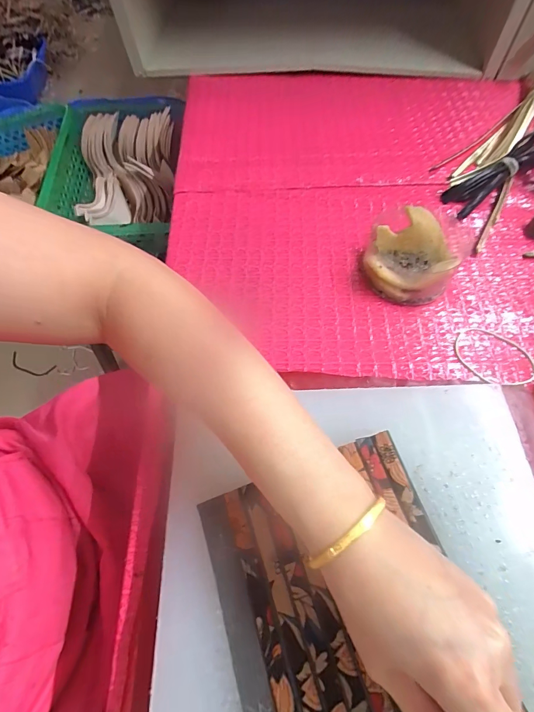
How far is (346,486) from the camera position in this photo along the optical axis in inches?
6.95

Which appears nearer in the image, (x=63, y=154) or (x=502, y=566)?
(x=502, y=566)

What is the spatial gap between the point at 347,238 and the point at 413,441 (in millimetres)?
250

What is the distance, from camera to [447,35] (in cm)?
67.1

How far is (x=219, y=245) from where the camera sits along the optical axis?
15.86 inches

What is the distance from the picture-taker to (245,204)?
43.4 centimetres

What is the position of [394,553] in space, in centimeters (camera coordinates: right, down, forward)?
(6.0, 9.3, 15.9)

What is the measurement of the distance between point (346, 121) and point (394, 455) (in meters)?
0.492

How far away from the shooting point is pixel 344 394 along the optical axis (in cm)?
27.1

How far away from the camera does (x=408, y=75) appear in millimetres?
544

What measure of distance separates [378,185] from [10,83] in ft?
8.800

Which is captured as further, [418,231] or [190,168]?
[190,168]

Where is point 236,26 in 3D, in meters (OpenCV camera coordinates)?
(-0.065, -0.707, 0.727)

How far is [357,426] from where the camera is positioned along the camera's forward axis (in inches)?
10.29

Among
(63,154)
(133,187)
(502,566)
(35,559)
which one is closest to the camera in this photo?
(502,566)

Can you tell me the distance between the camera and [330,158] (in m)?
0.463

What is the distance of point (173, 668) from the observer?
0.200 meters

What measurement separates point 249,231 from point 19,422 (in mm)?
374

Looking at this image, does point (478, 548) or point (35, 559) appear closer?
point (478, 548)

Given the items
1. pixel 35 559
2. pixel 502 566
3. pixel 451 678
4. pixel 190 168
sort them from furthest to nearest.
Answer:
pixel 190 168 → pixel 35 559 → pixel 502 566 → pixel 451 678

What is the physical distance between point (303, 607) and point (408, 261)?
32.9 centimetres

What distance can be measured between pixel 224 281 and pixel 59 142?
1.948 ft

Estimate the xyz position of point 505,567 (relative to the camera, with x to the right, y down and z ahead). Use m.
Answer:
(0.152, 0.135, 0.217)
